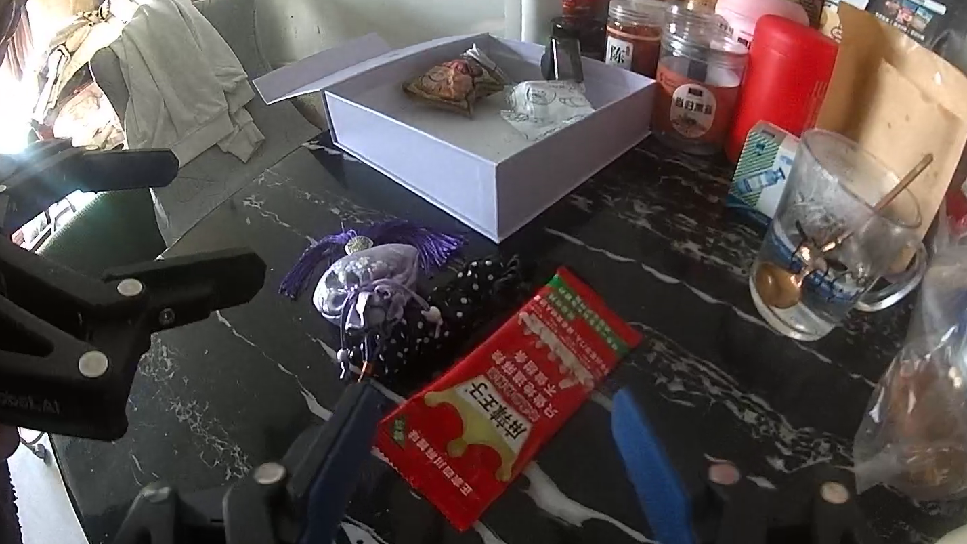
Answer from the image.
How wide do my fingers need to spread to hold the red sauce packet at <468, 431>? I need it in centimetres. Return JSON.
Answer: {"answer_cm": 5.4}
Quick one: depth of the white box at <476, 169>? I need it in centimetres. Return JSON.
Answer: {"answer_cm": 24.9}
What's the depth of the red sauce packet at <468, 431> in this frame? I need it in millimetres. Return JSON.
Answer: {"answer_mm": 174}
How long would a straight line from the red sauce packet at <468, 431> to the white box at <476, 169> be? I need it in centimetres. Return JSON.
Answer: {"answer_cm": 15.4}
